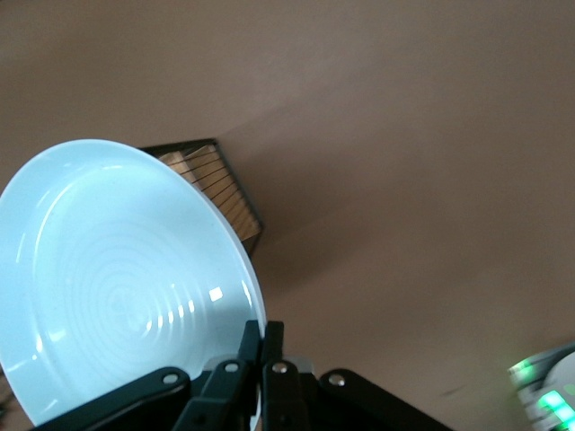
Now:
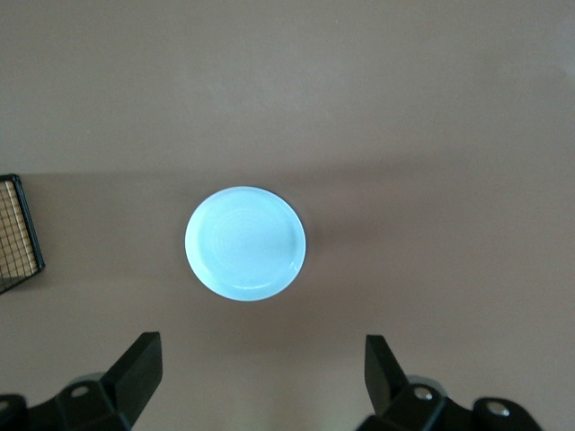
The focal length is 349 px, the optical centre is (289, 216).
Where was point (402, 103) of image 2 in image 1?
out of view
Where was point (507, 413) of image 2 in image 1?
on the gripper
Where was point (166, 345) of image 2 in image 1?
[406, 262]
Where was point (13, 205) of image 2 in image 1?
[222, 167]
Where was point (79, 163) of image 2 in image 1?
[268, 101]
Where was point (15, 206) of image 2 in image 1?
[223, 167]
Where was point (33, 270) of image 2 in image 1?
[259, 228]
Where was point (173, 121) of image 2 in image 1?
[350, 12]
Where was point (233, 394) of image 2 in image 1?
[491, 293]
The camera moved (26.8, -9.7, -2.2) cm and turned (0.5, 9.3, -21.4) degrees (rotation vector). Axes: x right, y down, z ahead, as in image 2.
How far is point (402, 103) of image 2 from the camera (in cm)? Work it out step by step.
Same point in image 1: out of view, so can't triangulate
Depth by eye ≈ 49.6 cm
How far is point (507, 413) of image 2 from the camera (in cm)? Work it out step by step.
Same point in image 1: it moves with the camera, so can't triangulate
Depth by eye ≈ 9.3 cm
